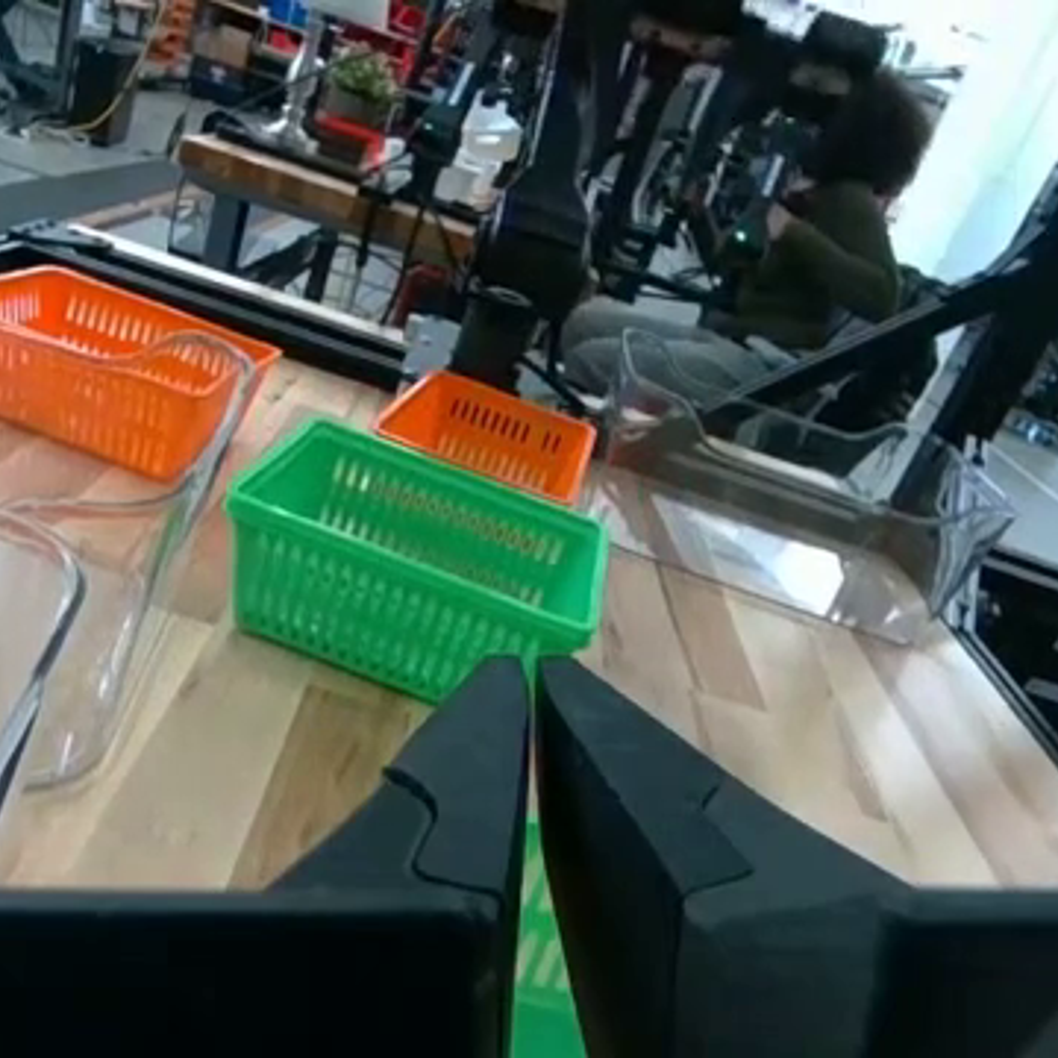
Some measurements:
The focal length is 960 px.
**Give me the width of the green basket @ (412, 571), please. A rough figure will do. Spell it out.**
Fifteen centimetres

